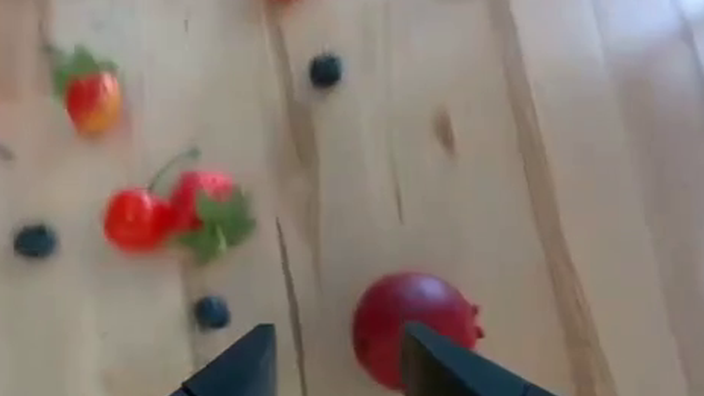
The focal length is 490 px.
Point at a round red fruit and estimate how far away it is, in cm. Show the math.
Location: (138, 225)
Opposite edges: (105, 220), (172, 220)
Apparent size = 172 - 105 = 67 px
True size ≈ 2.6 cm
Distance = focal length × true size / apparent size = 490 × 2.6 / 67 = 19.0 cm
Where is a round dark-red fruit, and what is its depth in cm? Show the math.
Location: (411, 296)
Opposite edges: (355, 354), (460, 293)
Apparent size = √((460 - 355)² + (354 - 293)²) = 121 px
True size ≈ 4.6 cm
Distance = focal length × true size / apparent size = 490 × 4.6 / 121 = 18.6 cm
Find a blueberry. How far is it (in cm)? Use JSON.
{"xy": [211, 313], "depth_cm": 20.1}
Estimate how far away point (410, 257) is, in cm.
21.9
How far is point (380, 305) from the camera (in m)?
0.18
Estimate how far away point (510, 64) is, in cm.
23.8
